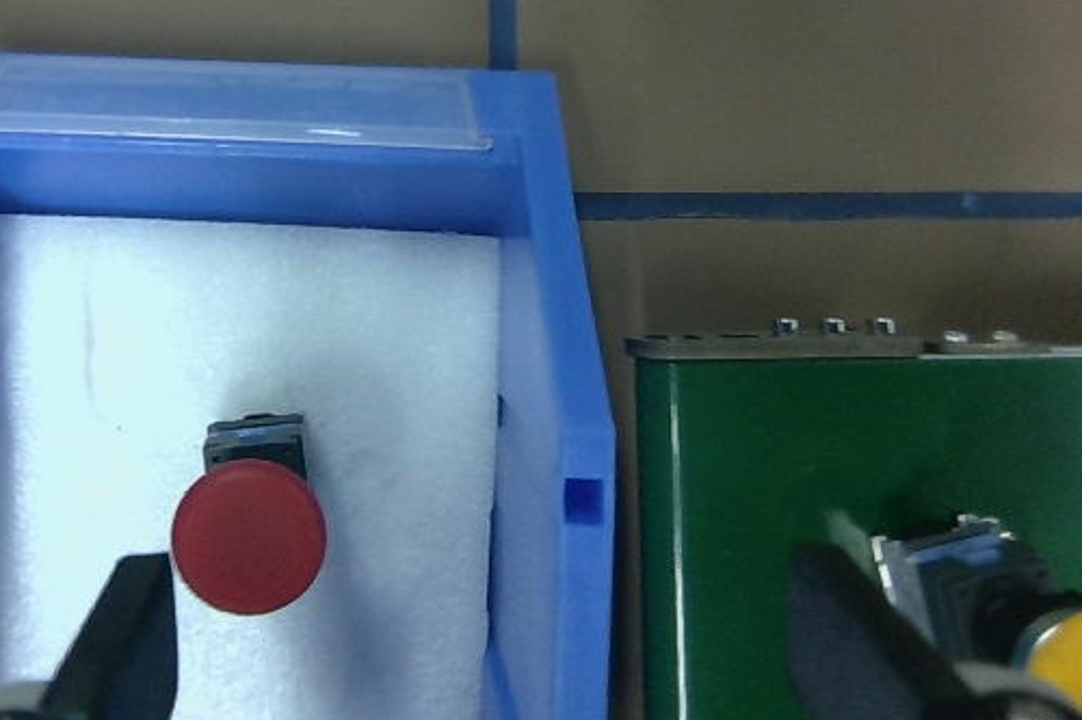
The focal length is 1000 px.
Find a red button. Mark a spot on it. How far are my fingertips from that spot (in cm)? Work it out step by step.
Where the fingertips would meet: pixel (473, 575), depth ≈ 16.0 cm
Red button: pixel (247, 524), depth ≈ 24.6 cm
Forward = object depth - fingertip depth = 24.6 - 16.0 = 8.6 cm
Right of the fingertips ≈ -4.9 cm
Down from the fingertips ≈ 1.8 cm
Total distance = √(forward² + right² + down²) = √(8.6² + (-4.9)² + 1.8²) = 10.1 cm
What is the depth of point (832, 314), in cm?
35.8
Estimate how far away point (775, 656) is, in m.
0.29
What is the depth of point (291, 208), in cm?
32.2
